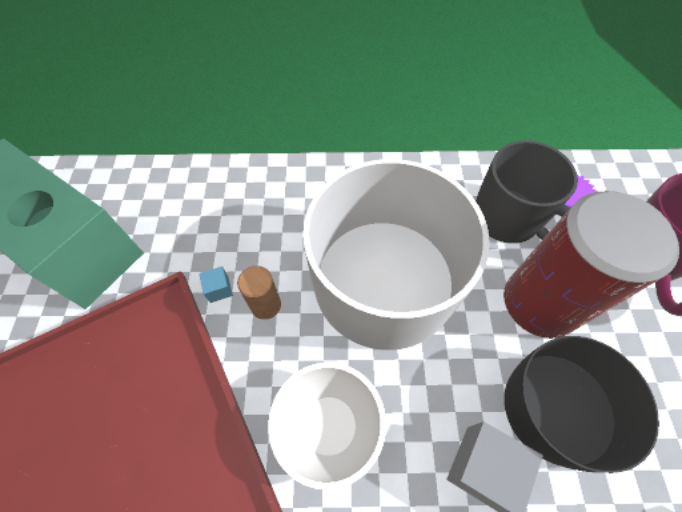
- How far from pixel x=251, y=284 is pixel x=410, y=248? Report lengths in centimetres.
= 15.5
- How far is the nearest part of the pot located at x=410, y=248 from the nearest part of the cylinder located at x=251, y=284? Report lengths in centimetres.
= 2.9
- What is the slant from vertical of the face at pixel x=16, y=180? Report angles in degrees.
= 90
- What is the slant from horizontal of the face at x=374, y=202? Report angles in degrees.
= 88
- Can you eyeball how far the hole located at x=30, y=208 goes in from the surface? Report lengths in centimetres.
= 2.2
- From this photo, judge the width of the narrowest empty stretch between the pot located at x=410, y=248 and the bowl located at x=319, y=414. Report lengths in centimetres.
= 2.6
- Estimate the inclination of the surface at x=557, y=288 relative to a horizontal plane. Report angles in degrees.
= 90
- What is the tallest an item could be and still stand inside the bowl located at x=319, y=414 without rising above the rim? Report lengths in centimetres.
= 2.8
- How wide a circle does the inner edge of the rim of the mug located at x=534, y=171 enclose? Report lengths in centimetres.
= 6.5
